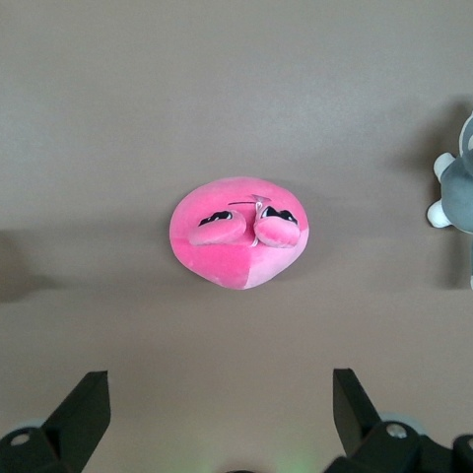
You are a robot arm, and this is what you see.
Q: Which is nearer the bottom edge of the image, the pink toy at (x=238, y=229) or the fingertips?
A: the fingertips
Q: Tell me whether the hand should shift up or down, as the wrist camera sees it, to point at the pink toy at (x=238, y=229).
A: up
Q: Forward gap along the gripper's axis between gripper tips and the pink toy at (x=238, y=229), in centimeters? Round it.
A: 26 cm
